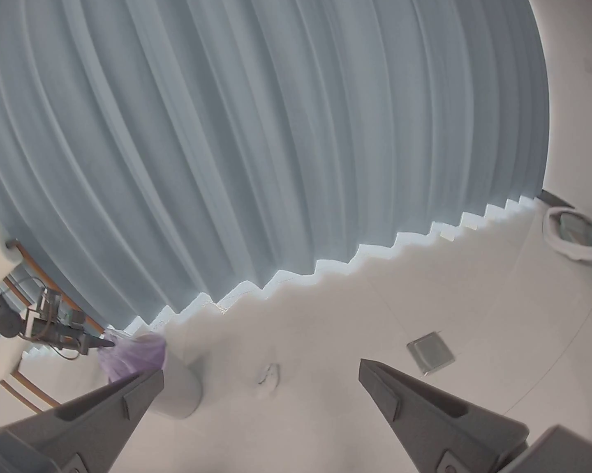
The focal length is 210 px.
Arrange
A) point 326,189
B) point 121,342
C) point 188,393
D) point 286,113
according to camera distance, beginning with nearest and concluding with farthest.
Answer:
point 121,342 → point 188,393 → point 286,113 → point 326,189

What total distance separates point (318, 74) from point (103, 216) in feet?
2.691

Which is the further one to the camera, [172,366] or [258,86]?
[258,86]

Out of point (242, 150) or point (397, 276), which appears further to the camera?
point (397, 276)

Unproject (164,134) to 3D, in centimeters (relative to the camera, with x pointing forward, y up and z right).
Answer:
(57.0, 33.9, -40.1)

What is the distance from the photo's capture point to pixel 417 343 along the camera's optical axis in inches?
22.32

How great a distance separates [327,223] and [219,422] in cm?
78.4

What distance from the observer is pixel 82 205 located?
560 mm

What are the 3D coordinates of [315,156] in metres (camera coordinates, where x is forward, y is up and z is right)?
(0.707, 0.269, 0.070)

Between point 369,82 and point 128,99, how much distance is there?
2.423 ft

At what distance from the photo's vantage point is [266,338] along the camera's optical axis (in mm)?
700

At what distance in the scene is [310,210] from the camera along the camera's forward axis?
797mm

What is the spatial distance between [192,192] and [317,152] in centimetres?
44.7

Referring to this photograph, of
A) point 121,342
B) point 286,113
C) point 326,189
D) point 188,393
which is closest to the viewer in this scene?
point 121,342

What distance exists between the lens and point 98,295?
70.1 cm

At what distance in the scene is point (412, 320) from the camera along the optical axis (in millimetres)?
641

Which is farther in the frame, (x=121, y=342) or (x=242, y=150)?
(x=242, y=150)

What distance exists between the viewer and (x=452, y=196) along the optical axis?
2.899 ft

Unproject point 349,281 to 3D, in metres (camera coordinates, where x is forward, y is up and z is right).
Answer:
(0.862, -0.178, 0.223)

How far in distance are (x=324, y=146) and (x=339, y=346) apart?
64.6 centimetres

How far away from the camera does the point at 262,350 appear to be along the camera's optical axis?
25.99 inches

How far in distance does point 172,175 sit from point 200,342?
25.07 inches

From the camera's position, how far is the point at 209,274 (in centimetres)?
79.7
